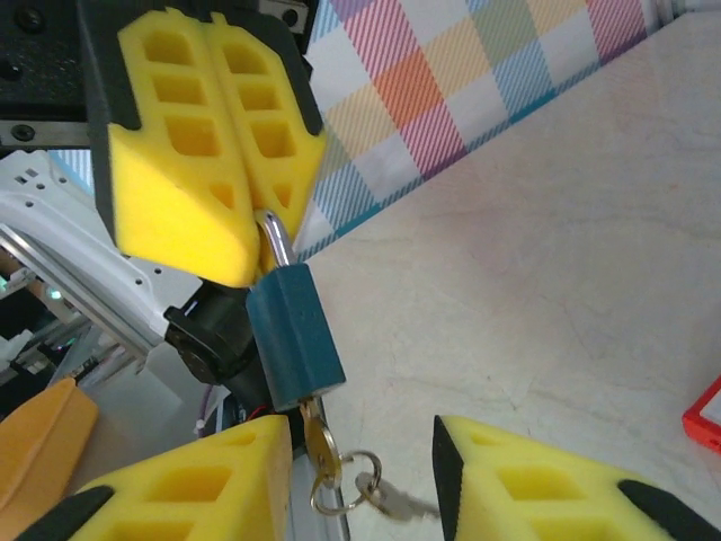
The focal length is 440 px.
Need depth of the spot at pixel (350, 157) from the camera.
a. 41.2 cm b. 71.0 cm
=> b.
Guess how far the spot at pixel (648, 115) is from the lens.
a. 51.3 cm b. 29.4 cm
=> a.
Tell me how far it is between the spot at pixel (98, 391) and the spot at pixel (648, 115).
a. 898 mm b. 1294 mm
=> a.
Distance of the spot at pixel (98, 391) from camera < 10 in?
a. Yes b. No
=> b.
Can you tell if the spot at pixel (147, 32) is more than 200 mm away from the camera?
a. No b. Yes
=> a.
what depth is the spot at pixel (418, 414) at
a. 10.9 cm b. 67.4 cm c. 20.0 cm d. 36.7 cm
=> d.
